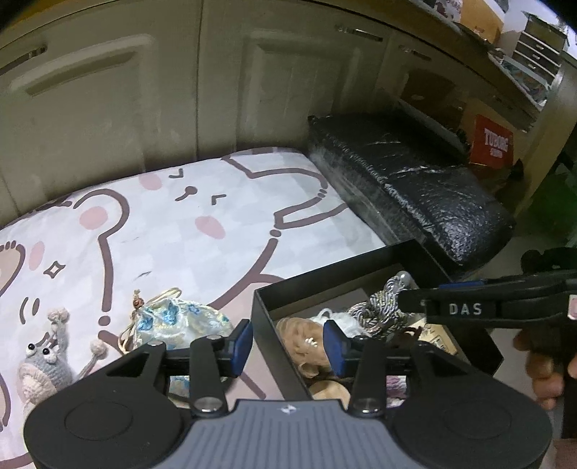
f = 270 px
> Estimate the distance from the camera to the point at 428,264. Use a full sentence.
The point at 428,264 appears at a camera distance of 269 mm.
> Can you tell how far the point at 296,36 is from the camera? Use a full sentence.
The distance from the camera to the point at 296,36 comes out to 294 mm.
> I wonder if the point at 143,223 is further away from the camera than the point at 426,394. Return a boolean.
true
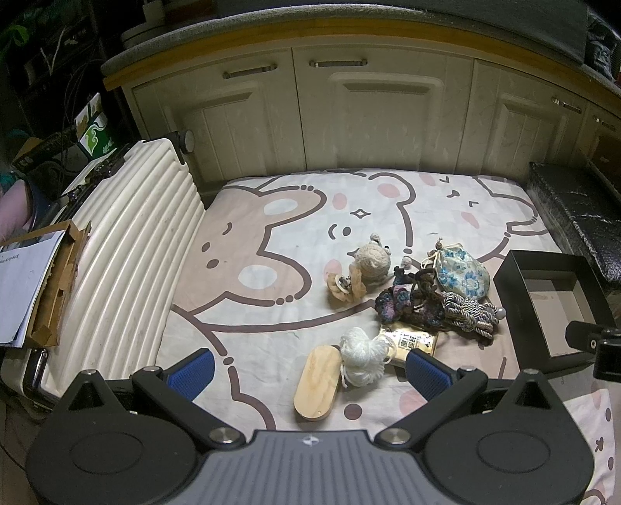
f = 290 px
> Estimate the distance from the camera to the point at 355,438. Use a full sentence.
The point at 355,438 appears at a camera distance of 61 mm.
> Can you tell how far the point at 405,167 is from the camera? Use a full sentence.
The distance from the camera to the point at 405,167 comes out to 554 mm.
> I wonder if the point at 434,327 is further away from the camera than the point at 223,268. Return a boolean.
false
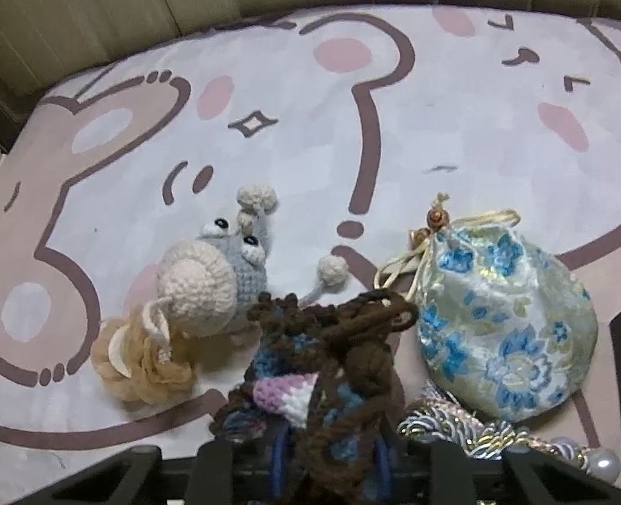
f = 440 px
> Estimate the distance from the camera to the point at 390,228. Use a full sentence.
The point at 390,228 appears at a camera distance of 246 mm.
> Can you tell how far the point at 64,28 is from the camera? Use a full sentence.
The distance from the camera to the point at 64,28 comes out to 337 mm.
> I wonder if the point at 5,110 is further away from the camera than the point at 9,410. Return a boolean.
true
